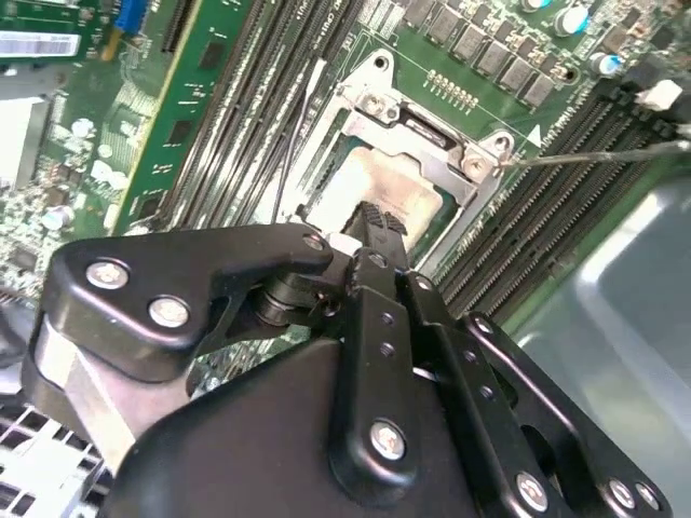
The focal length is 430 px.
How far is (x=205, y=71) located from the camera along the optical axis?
14.8cm

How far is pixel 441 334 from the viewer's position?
0.099 metres

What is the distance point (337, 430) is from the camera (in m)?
0.064

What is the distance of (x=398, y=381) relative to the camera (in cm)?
7.6

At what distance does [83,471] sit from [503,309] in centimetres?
23.9

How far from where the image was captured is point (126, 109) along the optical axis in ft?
0.562

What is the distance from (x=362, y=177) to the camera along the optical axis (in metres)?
0.170

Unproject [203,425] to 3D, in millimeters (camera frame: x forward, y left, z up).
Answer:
(58, 19, -23)

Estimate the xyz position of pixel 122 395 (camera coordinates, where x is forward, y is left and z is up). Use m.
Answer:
(0.064, 0.033, -0.021)

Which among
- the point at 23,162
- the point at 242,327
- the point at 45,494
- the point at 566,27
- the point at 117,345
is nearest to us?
the point at 117,345

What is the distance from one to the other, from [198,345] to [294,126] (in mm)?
119

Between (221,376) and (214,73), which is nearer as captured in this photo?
(214,73)

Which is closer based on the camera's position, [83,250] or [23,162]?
[83,250]

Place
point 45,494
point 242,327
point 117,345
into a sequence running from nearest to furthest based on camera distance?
1. point 117,345
2. point 242,327
3. point 45,494

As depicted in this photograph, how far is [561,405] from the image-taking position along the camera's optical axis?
99mm

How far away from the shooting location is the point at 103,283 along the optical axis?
66mm

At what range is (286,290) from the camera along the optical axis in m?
0.106

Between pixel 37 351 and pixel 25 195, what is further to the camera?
pixel 25 195

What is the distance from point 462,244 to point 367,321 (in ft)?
0.359

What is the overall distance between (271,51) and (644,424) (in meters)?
0.176

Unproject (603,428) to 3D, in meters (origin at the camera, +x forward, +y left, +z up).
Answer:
(0.141, -0.086, -0.057)

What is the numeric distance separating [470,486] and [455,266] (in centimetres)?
12.9

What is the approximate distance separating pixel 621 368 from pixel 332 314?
0.351 feet
